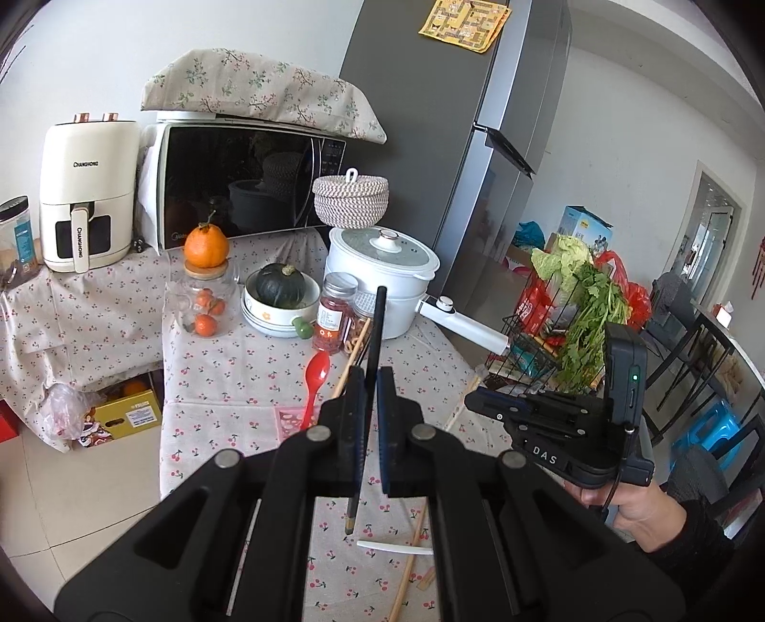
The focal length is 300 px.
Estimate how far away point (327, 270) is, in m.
0.596
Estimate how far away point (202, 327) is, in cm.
47.1
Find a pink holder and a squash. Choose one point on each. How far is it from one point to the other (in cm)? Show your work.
Pink holder: at (288, 415), depth ≈ 31.5 cm
Squash: at (280, 283), depth ≈ 52.7 cm
Offset across the image ≈ 17.9 cm
Depth offset = 52.7 - 31.5 = 21.2 cm
Distance = √(offset across the image² + depth offset²) = √(17.9² + 21.2²) = 27.7 cm
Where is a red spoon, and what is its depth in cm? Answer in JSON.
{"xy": [317, 370], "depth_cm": 32.2}
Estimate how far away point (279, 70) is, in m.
0.419
